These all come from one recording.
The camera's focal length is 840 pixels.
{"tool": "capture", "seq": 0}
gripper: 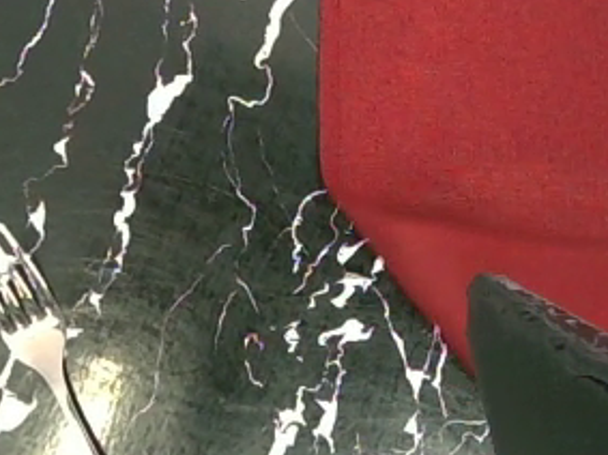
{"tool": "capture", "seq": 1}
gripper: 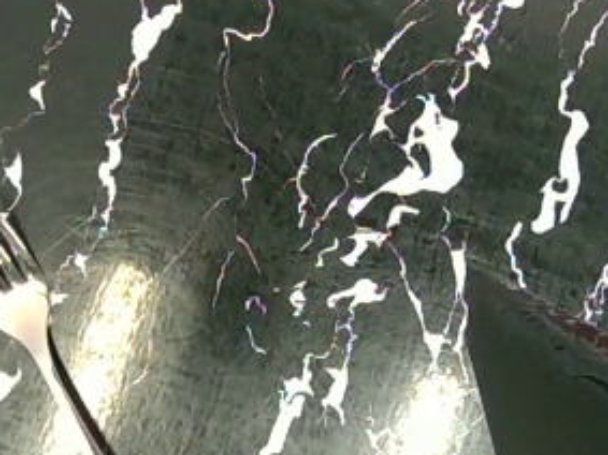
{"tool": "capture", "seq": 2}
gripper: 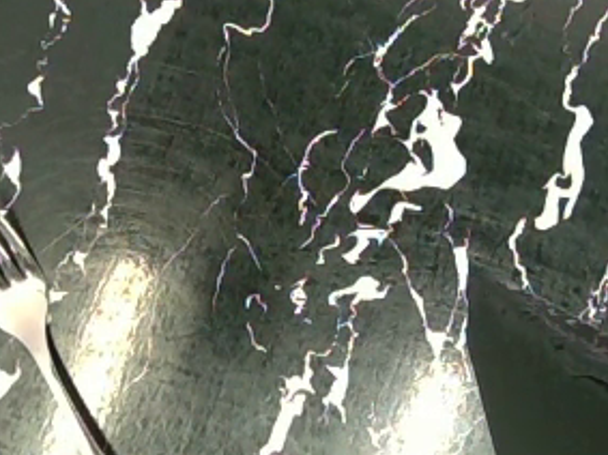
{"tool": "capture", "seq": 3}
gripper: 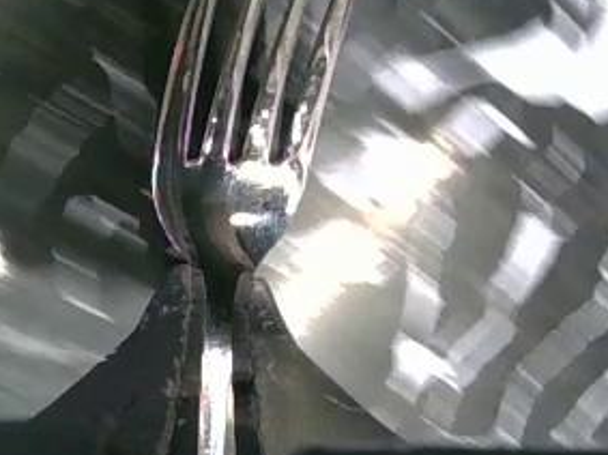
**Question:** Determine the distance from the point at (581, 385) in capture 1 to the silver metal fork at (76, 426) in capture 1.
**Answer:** 25.8 centimeters

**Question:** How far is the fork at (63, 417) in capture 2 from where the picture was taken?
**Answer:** 32.6 centimeters

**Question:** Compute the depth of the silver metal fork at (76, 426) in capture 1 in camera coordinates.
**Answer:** 32.7 centimeters

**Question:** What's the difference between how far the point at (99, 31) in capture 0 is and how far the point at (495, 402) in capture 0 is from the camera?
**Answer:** 24.8 centimeters

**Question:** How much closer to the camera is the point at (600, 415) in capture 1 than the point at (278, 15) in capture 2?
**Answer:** 23.5 centimeters

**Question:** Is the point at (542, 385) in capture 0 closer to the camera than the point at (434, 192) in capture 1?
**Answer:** yep

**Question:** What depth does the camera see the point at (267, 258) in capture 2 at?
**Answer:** 33.3 centimeters

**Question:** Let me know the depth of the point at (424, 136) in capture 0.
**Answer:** 39.2 centimeters

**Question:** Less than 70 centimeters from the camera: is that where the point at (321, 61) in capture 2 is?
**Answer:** yep

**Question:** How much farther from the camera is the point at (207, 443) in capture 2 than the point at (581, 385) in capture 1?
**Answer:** 22.0 centimeters

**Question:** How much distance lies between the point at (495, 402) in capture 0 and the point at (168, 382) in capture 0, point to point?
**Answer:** 24.2 centimeters

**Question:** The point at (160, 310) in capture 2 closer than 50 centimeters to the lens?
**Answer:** yep

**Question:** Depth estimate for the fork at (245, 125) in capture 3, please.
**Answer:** 13.8 centimeters

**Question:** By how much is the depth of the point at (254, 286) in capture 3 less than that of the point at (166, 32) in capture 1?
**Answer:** 20.3 centimeters

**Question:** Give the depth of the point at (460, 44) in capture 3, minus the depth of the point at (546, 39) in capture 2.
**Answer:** -20.1 centimeters

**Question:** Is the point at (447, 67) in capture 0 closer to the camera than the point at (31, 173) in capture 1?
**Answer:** nope

